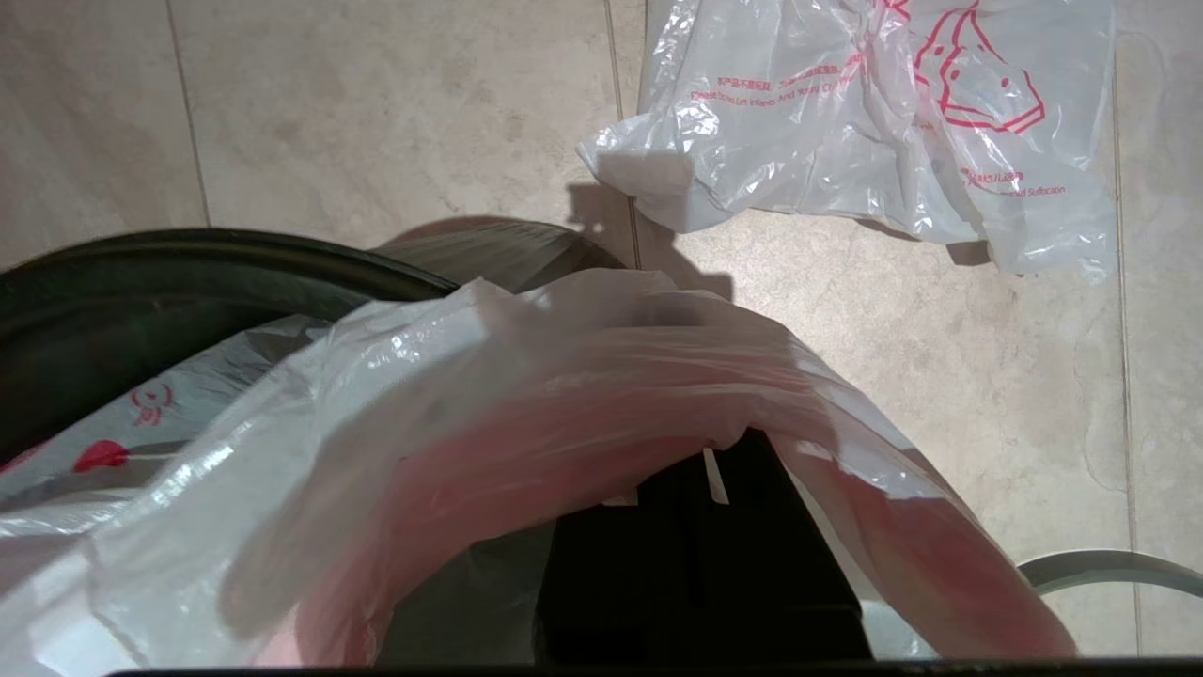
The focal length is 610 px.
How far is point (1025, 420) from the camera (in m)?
0.389
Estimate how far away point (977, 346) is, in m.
0.388
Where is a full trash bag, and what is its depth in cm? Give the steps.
Position in the image: (865, 113)
Edges: (590, 140), (1098, 140)
Size in pixels = 1098 - 590 = 508 px
True size ≈ 25.7 cm
Distance from the camera = focal length · true size / size in pixels = 610 · 25.7 / 508 = 30.9 cm
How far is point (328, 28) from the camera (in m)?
0.409
